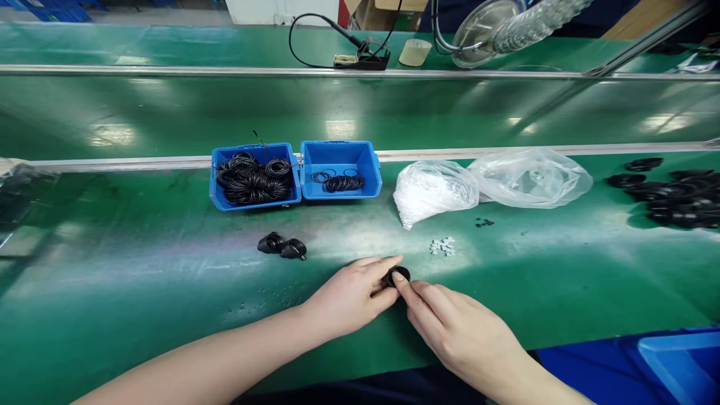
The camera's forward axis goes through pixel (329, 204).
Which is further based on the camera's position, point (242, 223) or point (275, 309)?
point (242, 223)

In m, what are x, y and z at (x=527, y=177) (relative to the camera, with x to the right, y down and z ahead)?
(0.371, -0.066, 0.334)

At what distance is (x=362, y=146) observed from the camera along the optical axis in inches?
12.41

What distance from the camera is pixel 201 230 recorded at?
0.918 feet

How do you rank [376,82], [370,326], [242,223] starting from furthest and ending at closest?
[376,82] → [242,223] → [370,326]

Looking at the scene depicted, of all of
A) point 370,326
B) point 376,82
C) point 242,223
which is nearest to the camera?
point 370,326

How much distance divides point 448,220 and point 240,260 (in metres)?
0.346

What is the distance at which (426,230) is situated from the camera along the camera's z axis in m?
0.297

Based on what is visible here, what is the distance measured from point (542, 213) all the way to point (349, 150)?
1.304 feet

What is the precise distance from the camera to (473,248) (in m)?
0.285

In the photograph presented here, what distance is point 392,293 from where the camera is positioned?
21.5 cm

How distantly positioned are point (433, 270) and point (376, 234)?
10.4cm

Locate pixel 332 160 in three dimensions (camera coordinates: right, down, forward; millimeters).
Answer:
(7, -108, 340)

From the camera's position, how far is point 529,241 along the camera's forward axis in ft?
0.982

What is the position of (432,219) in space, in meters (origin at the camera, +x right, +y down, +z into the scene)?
(0.178, 0.037, 0.309)

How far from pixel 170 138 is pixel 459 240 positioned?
1961 mm

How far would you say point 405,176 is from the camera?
0.909ft

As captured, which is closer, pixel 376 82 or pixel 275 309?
pixel 275 309

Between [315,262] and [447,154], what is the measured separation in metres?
0.395

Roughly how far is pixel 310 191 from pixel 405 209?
0.166 meters

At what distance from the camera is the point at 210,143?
1.353m

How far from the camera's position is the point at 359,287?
18.7 centimetres

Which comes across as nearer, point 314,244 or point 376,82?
point 314,244
